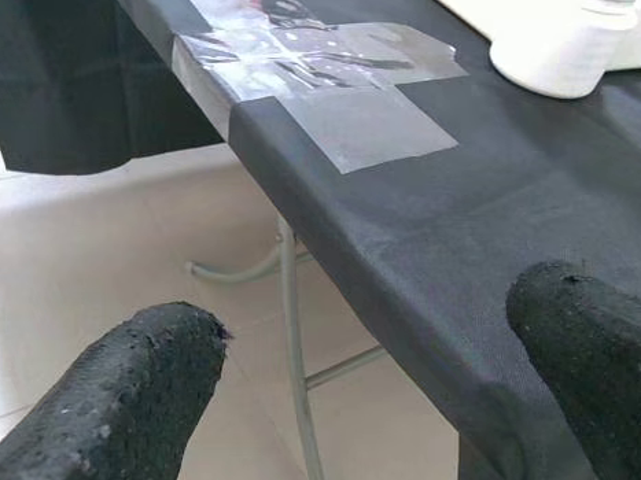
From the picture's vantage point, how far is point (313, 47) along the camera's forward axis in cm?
24.8

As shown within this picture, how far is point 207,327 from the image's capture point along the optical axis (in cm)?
9.8

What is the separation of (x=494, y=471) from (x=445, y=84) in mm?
167

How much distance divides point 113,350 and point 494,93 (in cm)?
21.2

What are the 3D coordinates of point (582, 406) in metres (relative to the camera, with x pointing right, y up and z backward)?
(0.038, -0.024, -0.078)

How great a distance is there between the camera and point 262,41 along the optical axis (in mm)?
244

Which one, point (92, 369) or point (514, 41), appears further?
point (514, 41)

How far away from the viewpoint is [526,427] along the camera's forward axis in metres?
0.121

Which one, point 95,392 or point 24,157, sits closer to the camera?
point 95,392

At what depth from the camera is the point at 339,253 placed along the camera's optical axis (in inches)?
6.49

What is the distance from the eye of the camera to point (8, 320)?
91.0 cm

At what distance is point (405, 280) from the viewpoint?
151 mm

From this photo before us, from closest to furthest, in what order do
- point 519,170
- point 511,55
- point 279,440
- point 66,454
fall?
point 66,454 < point 519,170 < point 511,55 < point 279,440

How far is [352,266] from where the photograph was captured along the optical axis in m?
0.161

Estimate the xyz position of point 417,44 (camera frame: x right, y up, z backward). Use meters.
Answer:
(0.047, 0.093, -0.267)

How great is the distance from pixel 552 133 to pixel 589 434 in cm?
17.4

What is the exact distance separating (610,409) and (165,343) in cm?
6.3

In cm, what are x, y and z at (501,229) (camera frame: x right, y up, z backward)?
(5.7, 0.3, -17.3)

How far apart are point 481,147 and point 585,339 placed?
0.141 m

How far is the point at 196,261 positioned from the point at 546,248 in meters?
0.937

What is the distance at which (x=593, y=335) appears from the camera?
76 millimetres

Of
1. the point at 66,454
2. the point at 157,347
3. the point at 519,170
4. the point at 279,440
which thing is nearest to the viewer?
the point at 66,454

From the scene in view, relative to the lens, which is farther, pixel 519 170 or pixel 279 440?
pixel 279 440
